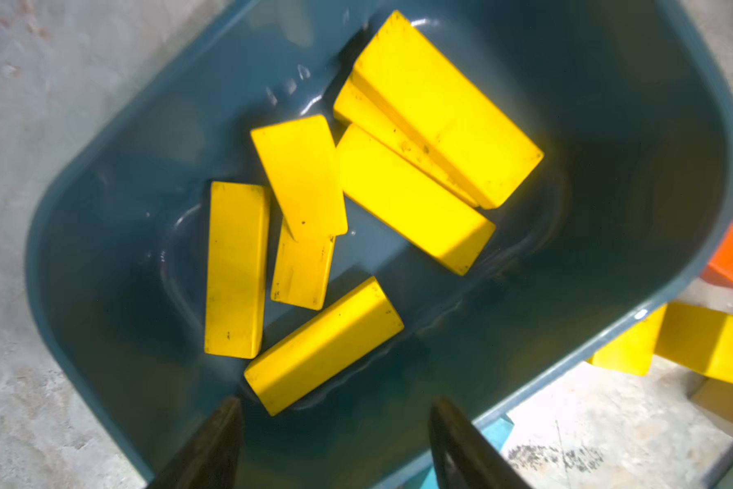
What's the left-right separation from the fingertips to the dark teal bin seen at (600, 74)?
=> 102 mm right
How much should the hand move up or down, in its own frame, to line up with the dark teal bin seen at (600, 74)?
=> 96 mm up
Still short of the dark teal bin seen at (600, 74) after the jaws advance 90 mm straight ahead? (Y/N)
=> N
